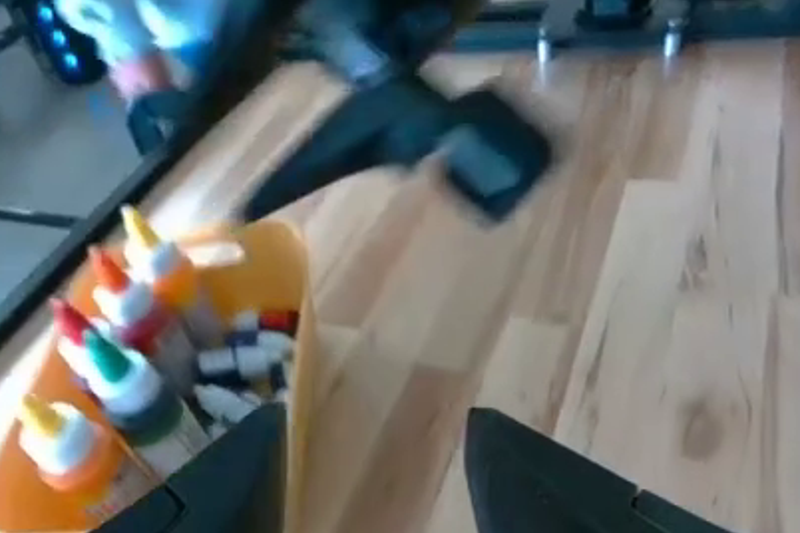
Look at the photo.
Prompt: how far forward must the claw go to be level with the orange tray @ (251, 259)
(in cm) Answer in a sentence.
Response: The approach-axis offset between the TCP and the orange tray @ (251, 259) is 29.4 centimetres.

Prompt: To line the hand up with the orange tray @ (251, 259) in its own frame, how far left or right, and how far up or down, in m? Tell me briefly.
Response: You'd move 0.059 metres to the left and 0.040 metres down.

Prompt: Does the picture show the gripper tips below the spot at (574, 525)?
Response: No.

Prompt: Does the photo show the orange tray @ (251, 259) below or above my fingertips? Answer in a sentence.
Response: The orange tray @ (251, 259) appears above the fingertips in the photo.

